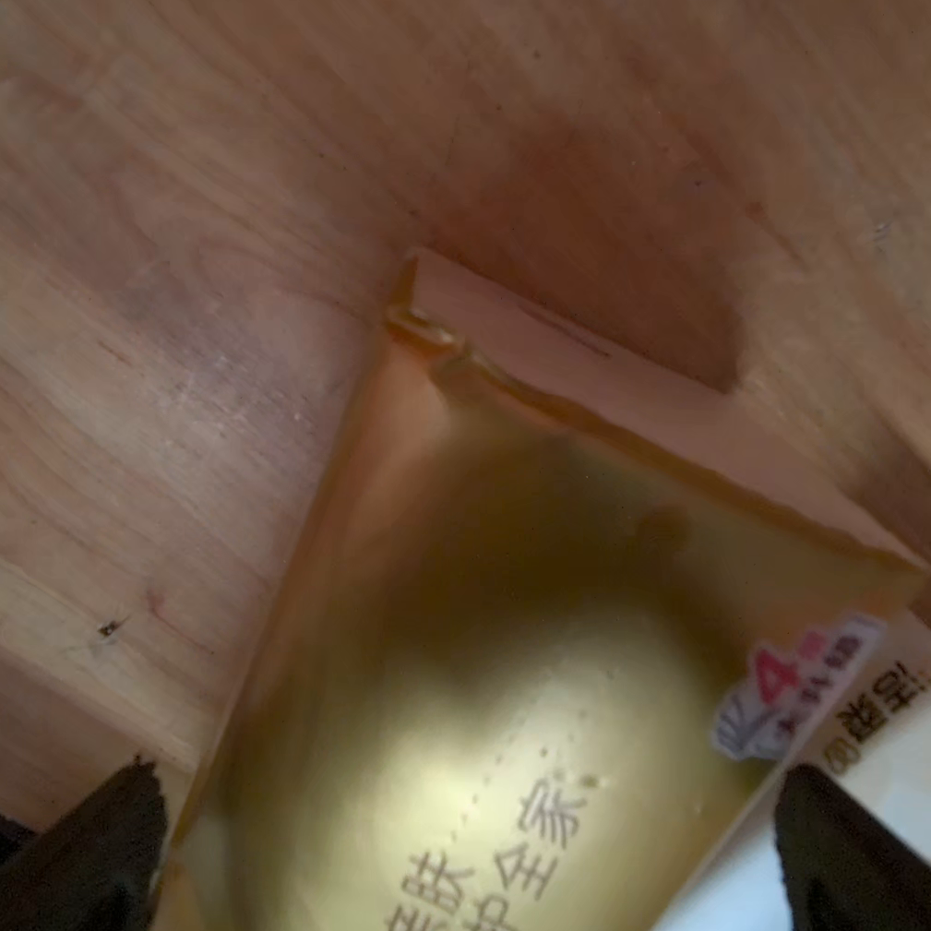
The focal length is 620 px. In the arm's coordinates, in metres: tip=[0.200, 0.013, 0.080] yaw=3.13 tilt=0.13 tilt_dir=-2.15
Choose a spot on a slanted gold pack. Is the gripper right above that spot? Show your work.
Slanted gold pack: pixel (582, 601)
Going straight down, the gripper lands at: (459, 794)
Gap right in the image: about 0.015 m
Gap up in the image: about 0.036 m
Image right, in the arm's axes = (cos(yaw), sin(yaw)) = (cos(3.13), sin(3.13)) = (-1.000, 0.012)
Image up, in the arm's axes = (-sin(yaw), cos(yaw)) = (-0.012, -1.000)
Move = gap right * image right + gap up * image up = 0.015 * (-1.000, 0.012) + 0.036 * (-0.012, -1.000) = (-0.015, -0.036) m
New position = tip + move = (0.200, 0.013) + (-0.015, -0.036) = (0.185, -0.023) m
Distance to move = sqrt((-0.015)^2 + (-0.036)^2) = 0.039 m
Lined up (within 0.02 m)? 0.039 >= 0.02, so no
